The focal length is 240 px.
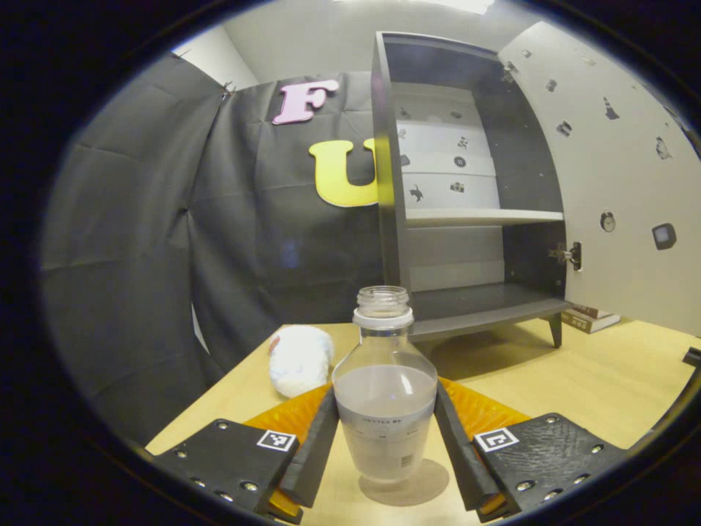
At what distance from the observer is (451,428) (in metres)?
0.07

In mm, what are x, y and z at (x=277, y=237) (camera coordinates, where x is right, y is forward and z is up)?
(-251, 770, 97)

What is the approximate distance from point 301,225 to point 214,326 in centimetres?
55.5

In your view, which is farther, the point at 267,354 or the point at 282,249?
the point at 282,249

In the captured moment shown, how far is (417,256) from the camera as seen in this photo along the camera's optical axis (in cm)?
57.8

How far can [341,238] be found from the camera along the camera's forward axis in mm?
759

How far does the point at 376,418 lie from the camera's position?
0.303ft

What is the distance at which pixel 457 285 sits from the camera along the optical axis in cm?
57.8

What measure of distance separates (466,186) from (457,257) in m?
0.24

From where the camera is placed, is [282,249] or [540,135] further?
[282,249]

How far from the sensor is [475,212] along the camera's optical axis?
0.32m

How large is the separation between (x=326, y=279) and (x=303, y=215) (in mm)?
255

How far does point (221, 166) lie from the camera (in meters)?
0.76

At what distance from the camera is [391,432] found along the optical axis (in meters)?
0.09

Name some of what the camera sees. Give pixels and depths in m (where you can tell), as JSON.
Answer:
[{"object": "fuzzy white ball", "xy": [299, 357], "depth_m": 0.354}, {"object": "smooth wooden table", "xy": [613, 379]}, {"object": "bottle", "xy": [384, 391], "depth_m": 0.097}]

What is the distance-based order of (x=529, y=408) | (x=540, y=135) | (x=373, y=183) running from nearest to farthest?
(x=529, y=408) < (x=540, y=135) < (x=373, y=183)

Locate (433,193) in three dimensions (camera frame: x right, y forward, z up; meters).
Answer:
(0.226, 0.595, 0.224)

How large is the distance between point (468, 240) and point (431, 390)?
22.07 inches
